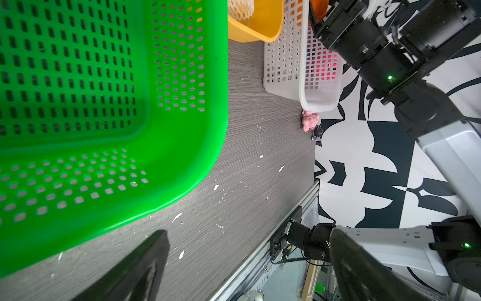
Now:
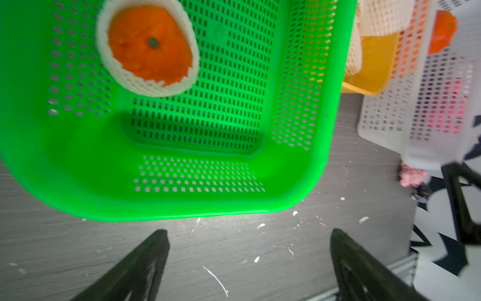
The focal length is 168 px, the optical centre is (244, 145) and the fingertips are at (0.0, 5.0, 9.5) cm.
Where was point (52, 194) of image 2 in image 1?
out of view
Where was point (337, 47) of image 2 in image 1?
out of view
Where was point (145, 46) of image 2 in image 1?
out of view
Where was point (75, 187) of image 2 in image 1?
out of view
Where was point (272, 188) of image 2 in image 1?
[163, 173]
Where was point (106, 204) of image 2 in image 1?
out of view
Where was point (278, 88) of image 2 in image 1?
[150, 30]
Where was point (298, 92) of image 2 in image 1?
[176, 32]
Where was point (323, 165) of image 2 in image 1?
[224, 126]
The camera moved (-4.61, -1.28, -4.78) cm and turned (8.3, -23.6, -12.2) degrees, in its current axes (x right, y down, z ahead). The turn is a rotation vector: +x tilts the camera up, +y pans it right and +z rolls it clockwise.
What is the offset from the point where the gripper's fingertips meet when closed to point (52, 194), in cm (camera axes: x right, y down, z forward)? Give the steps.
In image 1: out of view, so can't triangulate
Depth ≈ 10.4 cm
Right of the camera = (x - centre x) * depth / focal length = (52 - 244) * 10.4 / 168 = -11.9 cm
Down from the camera = (y - centre y) * depth / focal length = (194 - 145) * 10.4 / 168 = 3.0 cm
Offset = (right, down, depth) - fingertips = (-11.9, 3.0, 10.4) - (0.0, 5.0, 9.5) = (-11.9, -2.0, 0.9) cm
Between the fingers? no
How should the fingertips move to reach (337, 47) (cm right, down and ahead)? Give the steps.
In image 1: out of view, so can't triangulate
Depth ≈ 19.0 cm
Right of the camera ≈ 10.5 cm
Down from the camera ≈ -10.3 cm
Offset = (right, down, depth) - fingertips = (10.5, -10.3, 19.0) - (0.0, 5.0, 9.5) = (10.5, -15.3, 9.5) cm
Between the fingers? no
